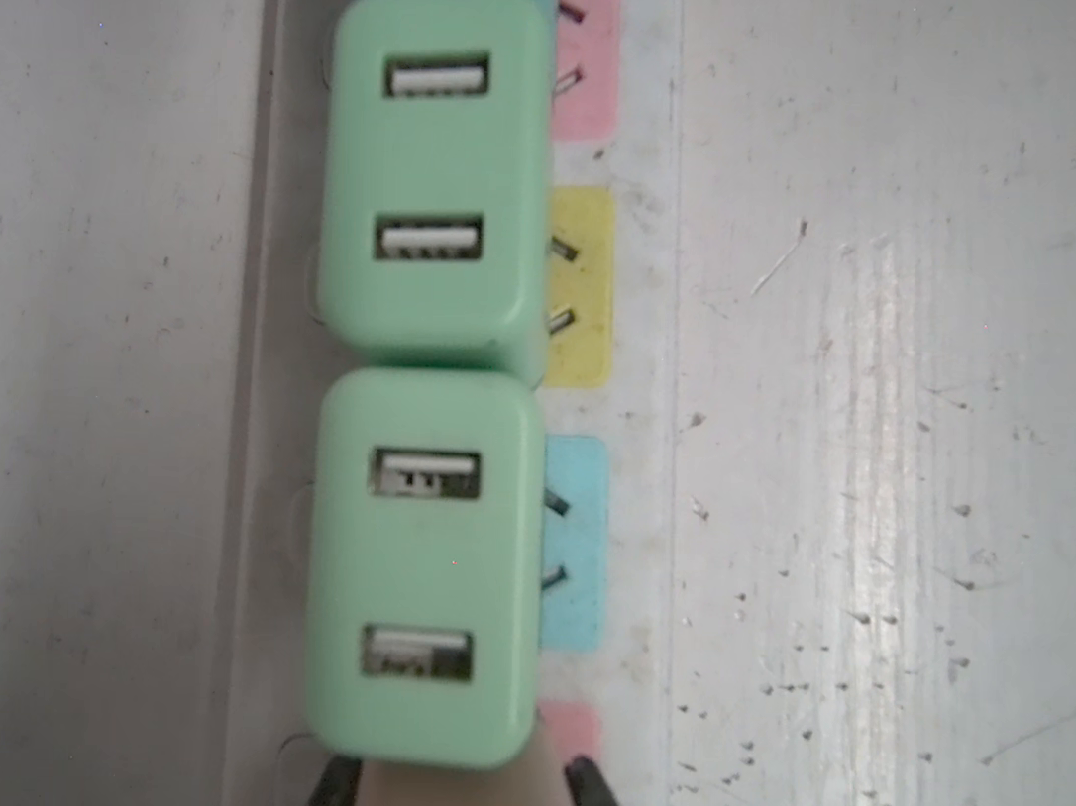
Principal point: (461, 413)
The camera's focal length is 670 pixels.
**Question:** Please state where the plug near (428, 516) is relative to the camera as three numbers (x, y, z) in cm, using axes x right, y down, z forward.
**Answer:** [-0.3, 1.1, 7.3]

